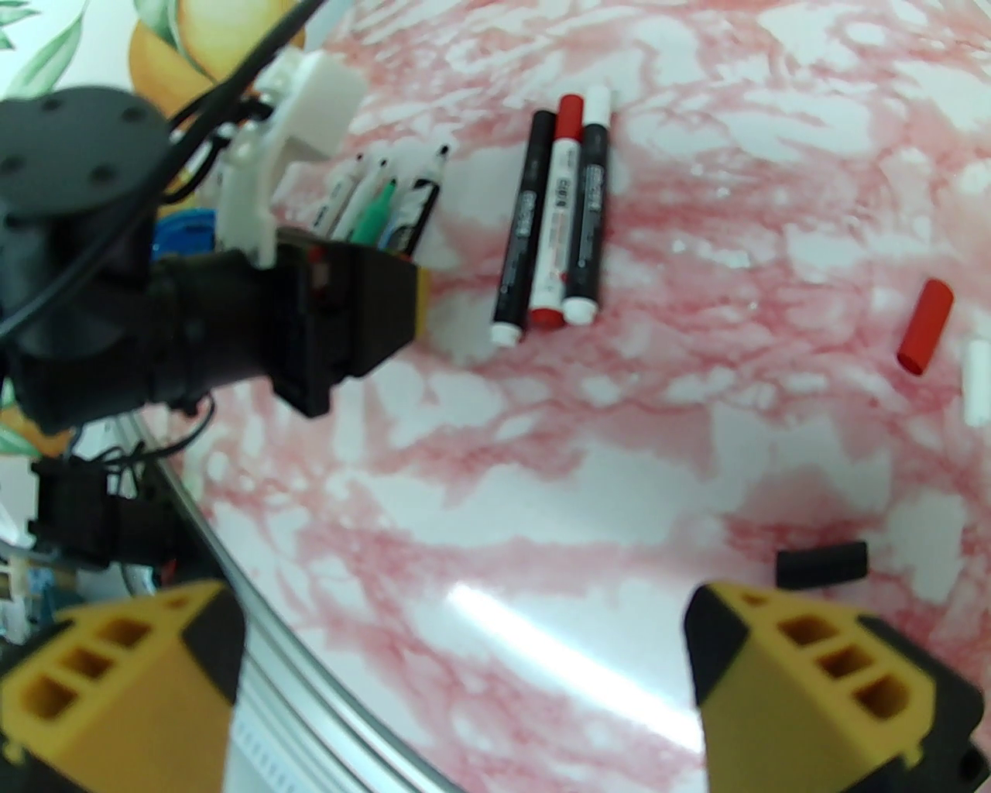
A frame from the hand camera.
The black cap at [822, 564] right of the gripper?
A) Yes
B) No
A)
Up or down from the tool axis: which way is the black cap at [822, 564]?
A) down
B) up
A)
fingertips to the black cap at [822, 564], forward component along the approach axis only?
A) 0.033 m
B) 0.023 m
A)
